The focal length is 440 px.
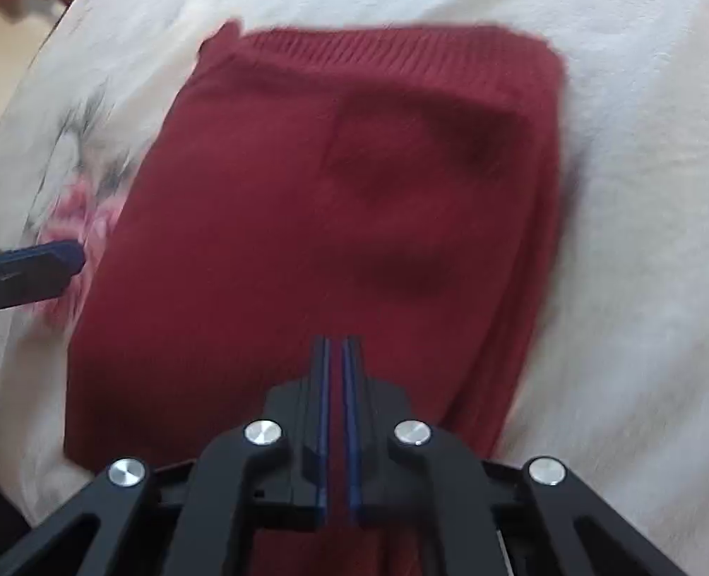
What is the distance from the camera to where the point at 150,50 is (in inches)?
13.54

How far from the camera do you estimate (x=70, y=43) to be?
479mm

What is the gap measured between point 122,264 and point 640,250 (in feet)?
0.815

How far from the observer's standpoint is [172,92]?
30.2 centimetres

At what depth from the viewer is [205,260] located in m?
0.189

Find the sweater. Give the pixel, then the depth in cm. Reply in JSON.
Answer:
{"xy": [332, 205], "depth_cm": 18.0}

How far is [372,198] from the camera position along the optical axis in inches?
6.93

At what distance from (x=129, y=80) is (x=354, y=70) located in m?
0.276

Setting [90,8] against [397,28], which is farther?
[90,8]

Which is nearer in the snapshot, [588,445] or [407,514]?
[407,514]

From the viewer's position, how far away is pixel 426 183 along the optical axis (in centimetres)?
17.2

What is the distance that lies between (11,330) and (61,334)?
0.105m

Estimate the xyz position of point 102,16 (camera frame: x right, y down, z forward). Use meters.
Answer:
(-0.365, -0.385, 0.452)

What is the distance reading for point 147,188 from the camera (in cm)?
21.8

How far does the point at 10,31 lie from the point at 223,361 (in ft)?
7.471

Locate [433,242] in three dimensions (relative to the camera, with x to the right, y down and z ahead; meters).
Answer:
(0.031, -0.017, 0.163)

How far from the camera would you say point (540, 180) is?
164mm

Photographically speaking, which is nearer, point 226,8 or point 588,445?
point 588,445
